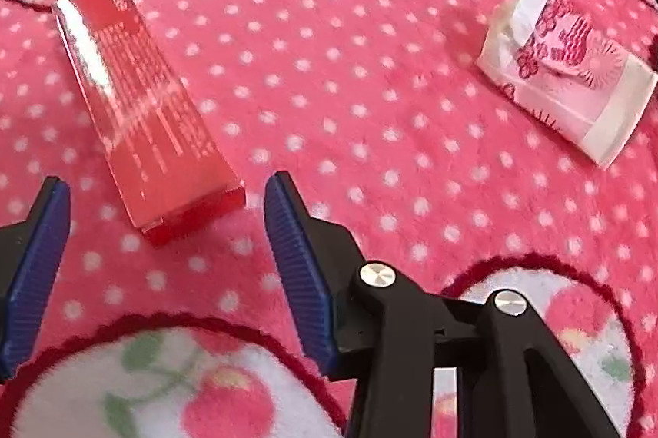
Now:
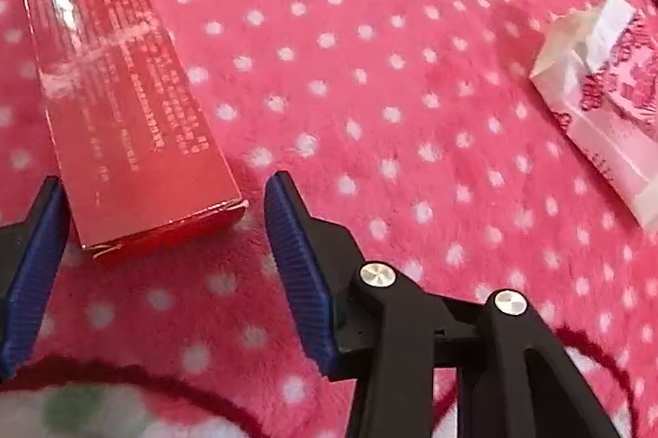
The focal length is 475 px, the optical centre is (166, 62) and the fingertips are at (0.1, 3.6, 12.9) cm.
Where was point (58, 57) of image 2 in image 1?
[104, 107]
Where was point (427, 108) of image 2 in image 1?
[387, 101]
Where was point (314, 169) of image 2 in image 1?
[301, 159]
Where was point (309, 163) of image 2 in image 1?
[297, 155]
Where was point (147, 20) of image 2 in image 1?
[164, 71]
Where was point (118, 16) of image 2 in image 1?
[143, 72]
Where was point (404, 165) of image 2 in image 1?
[372, 146]
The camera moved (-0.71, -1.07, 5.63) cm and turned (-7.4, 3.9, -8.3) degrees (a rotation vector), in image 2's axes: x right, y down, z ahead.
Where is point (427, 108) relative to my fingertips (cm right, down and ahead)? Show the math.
Match in image 1: (387, 101)
Lens distortion: too large to triangulate
Depth by eye ≈ 14.6 cm
Right of the camera ≈ 9.0 cm
Down from the camera ≈ 1.6 cm
Offset = (right, down, depth) − fingertips = (9.0, 1.6, 14.6) − (0.1, 3.6, 12.9) = (8.9, -2.0, 1.7) cm
Would the fingertips close on that exact spot? no
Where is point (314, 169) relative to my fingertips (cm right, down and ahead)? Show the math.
Match in image 1: (301, 159)
Lens distortion: small
Without the rotation = (301, 159) rotated by (7.4, -3.9, 8.3) degrees = (254, 111)
Parallax in x = 254 − 314 = -60 px
Pixels from centre = 254 − 166 = 88 px
Depth = (focal length × move right − pixels from centre × move ahead) / parallax = (475 × (-0.71) − 88 × 5.63) / (-60) = (-337.25 − 495.44) / (-60) = -832.69 / (-60) = 13.9 cm
Right of the camera ≈ 4.6 cm
Down from the camera ≈ 3.3 cm
Offset = (right, down, depth) − fingertips = (4.6, 3.3, 13.9) − (0.1, 3.6, 12.9) = (4.5, -0.3, 1.0) cm
Would the fingertips close on that exact spot? maybe
